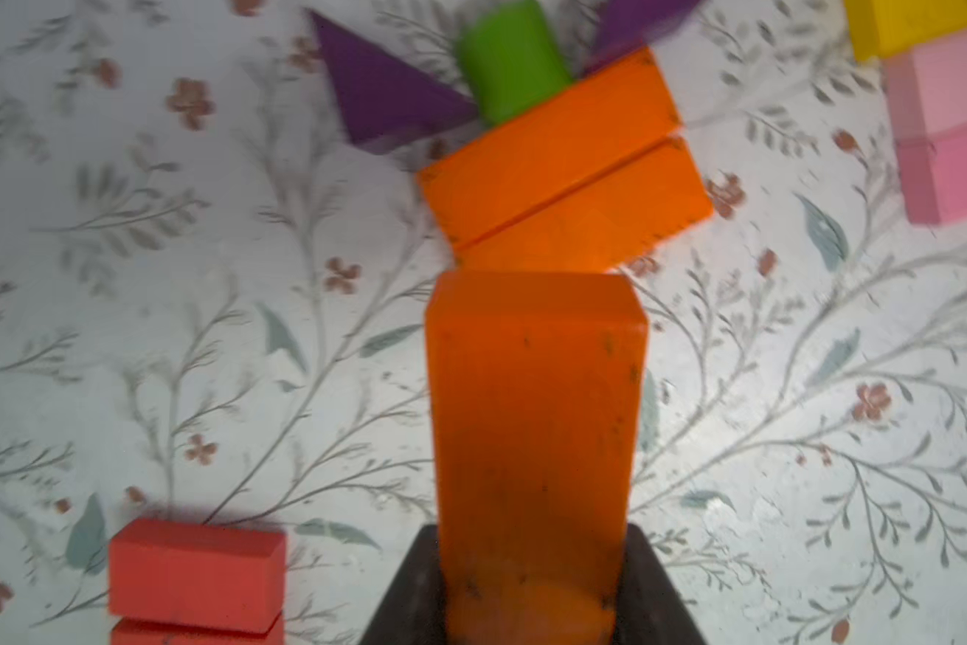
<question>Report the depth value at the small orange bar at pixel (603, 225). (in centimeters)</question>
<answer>17</answer>
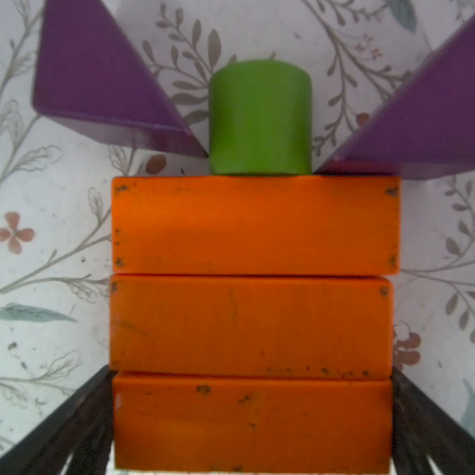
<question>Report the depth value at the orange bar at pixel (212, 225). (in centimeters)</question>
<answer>8</answer>
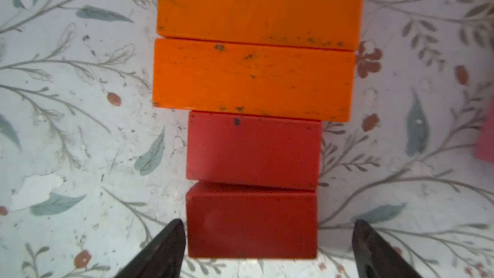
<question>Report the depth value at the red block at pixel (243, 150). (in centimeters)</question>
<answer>10</answer>
